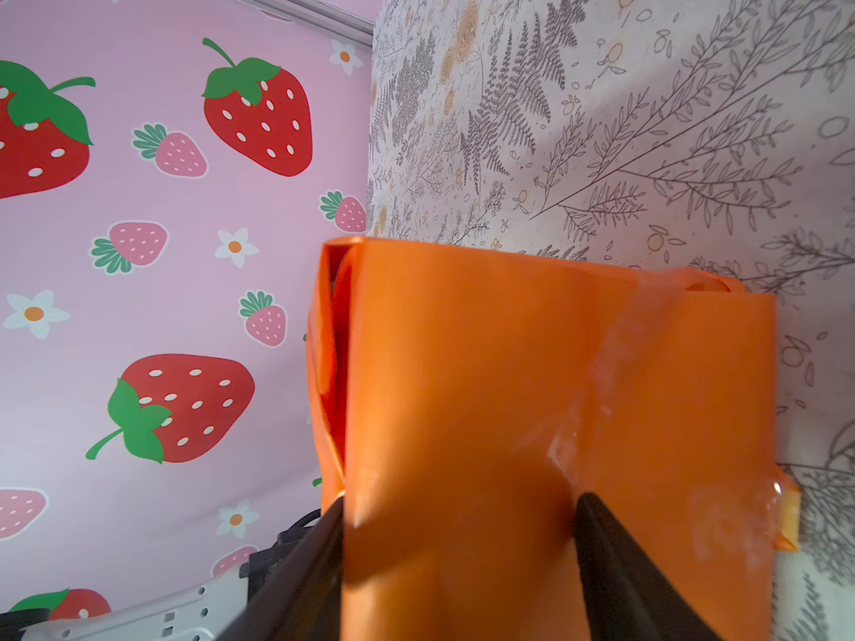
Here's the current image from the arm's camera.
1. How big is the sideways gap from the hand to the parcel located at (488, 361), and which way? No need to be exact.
Right 4 mm
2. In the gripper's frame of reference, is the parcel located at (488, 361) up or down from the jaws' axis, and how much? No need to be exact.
Up 42 mm
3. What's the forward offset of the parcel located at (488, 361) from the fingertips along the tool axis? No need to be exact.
7 mm
